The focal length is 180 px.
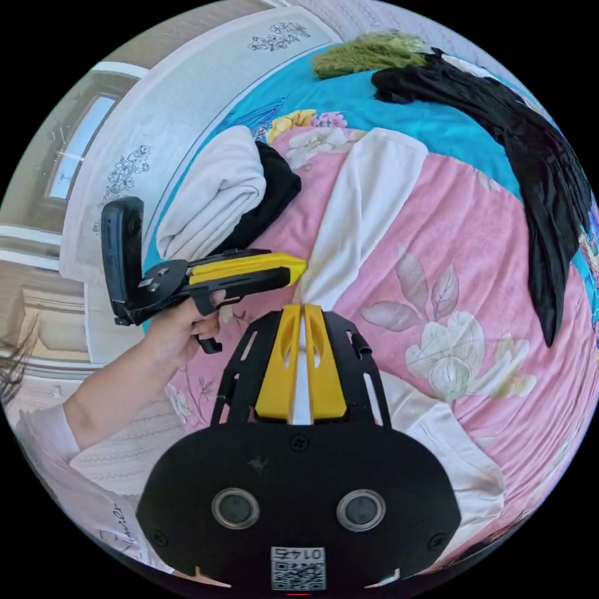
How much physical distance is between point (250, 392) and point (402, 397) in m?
0.14

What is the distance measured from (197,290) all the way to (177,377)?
1.148 ft

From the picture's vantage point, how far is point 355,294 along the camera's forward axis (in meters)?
0.17

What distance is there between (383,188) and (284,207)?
12.4cm

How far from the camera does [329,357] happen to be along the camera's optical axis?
3.14 inches

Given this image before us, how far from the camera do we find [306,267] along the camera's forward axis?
0.19 metres

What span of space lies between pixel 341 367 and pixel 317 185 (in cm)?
21.5

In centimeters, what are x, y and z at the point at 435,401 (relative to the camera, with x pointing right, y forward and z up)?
(12.3, 12.1, -8.7)

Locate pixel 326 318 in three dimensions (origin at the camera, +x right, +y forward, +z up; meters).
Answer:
(0.015, 0.104, -0.007)

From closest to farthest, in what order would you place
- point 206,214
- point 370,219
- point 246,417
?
point 246,417 → point 370,219 → point 206,214

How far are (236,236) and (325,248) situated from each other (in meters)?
0.13

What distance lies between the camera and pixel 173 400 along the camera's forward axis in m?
0.37

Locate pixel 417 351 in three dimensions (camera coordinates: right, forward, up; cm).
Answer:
(10.3, 13.4, -4.0)

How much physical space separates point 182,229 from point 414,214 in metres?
0.32

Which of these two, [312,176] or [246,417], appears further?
[312,176]

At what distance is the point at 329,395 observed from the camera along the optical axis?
64mm

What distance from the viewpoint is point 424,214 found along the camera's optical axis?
13.5cm

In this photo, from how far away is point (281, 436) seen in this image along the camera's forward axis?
0.151 ft

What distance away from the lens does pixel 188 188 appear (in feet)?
0.61

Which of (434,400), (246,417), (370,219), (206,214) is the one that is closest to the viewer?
(246,417)

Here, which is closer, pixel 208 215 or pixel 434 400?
pixel 434 400

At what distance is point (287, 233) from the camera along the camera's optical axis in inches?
8.30

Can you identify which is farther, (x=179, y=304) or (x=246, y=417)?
(x=179, y=304)
